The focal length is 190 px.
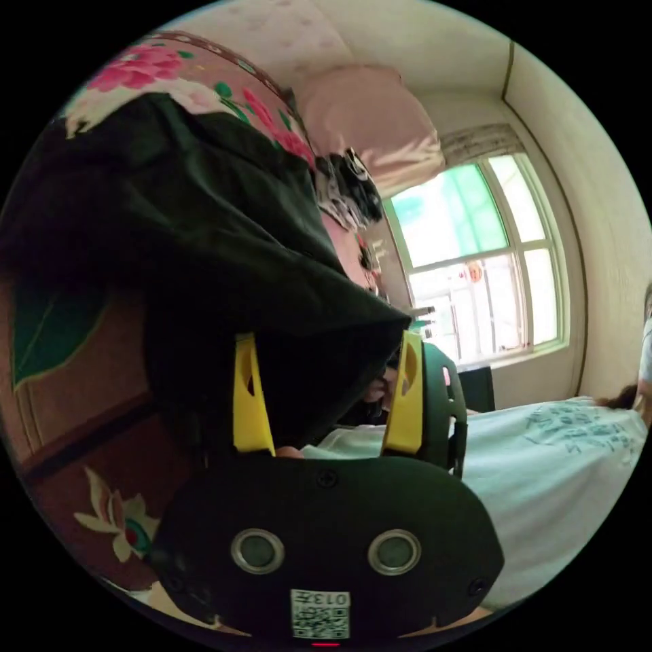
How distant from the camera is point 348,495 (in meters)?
0.042

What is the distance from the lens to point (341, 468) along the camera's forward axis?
0.160ft

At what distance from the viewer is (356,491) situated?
0.141 ft

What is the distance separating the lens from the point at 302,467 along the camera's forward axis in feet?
0.161

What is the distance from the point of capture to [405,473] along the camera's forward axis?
46mm
